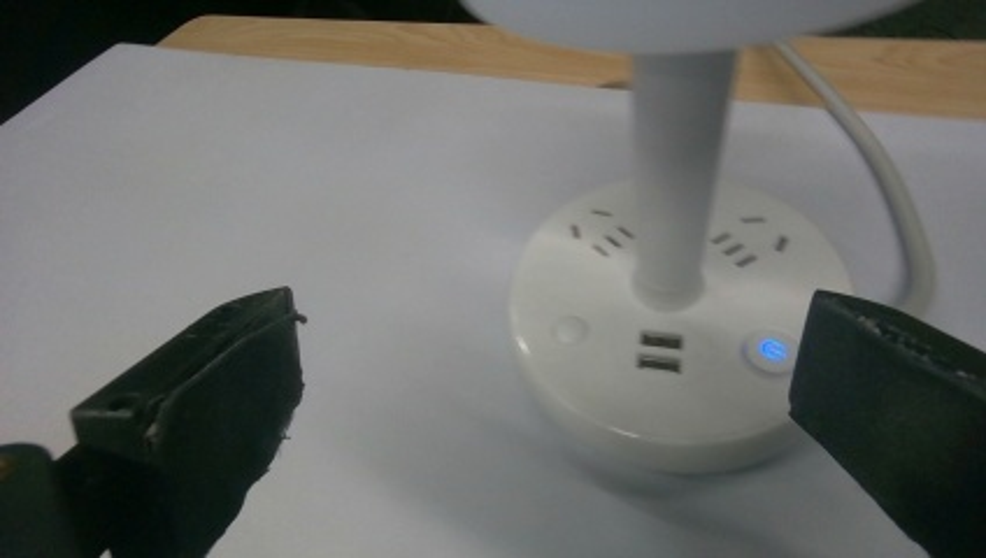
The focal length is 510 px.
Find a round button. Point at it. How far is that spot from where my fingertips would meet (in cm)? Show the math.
Where the fingertips would meet: at (532, 308), depth: about 11.2 cm
Round button: at (768, 347), depth: about 15.5 cm
Forward = object depth - fingertip depth = 15.5 - 11.2 = 4.3 cm
Right of the fingertips: about 7.6 cm
Down from the fingertips: about 1.5 cm
Total distance = sqrt(forward^2 + right^2 + down^2) = sqrt(4.3^2 + 7.6^2 + 1.5^2) = 8.9 cm
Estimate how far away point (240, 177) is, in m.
0.33
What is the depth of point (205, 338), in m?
0.07
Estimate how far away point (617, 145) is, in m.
0.27
